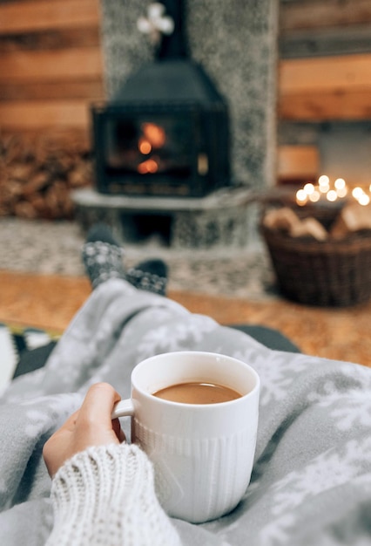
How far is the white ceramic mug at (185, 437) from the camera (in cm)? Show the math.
Endpoints: (191, 351), (191, 523)
Actual size ≈ 14.0 cm
Size in the image = 523 - 351 = 172 px
Focal length ≈ 550 px
Distance = focal length × actual size / size in the image = 550 × 14.0 / 172 = 44.8 cm
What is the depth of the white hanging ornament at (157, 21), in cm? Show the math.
Endpoints: (147, 7), (172, 32)
Actual size ≈ 18.2 cm
Size in the image = √((172 - 147)² + (32 - 7)²) = 35 px
Distance = focal length × actual size / size in the image = 550 × 18.2 / 35 = 286.0 cm
